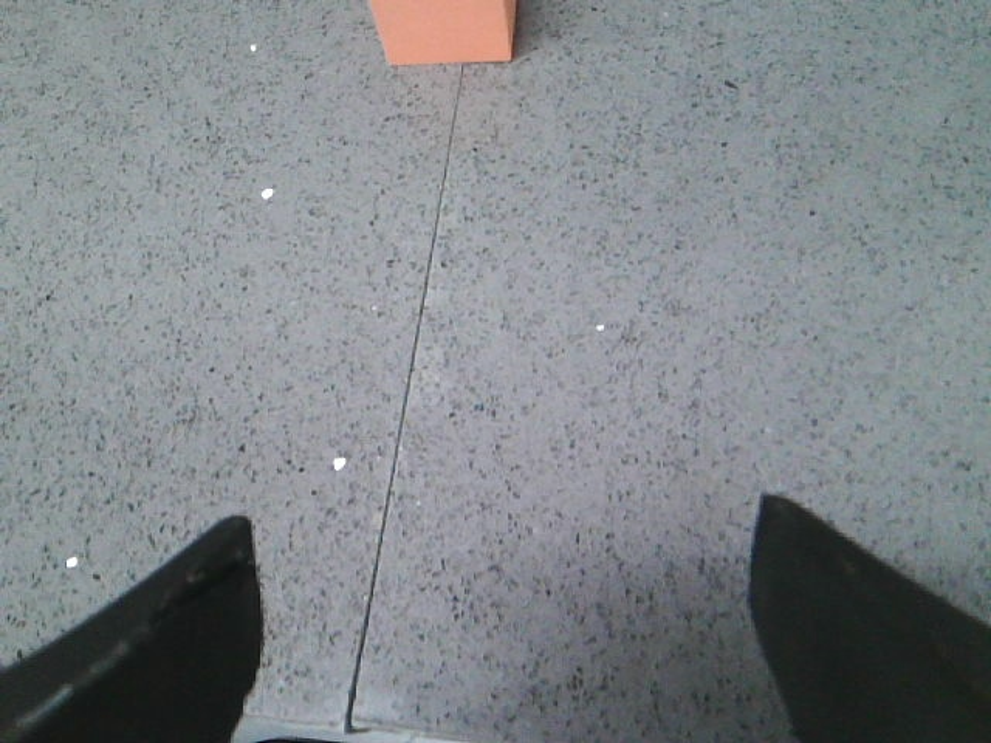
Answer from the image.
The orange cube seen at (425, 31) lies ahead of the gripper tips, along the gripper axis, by 0.28 meters.
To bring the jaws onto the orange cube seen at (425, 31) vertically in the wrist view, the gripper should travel 0.09 meters up.
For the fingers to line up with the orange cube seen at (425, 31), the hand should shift 0.04 meters left.
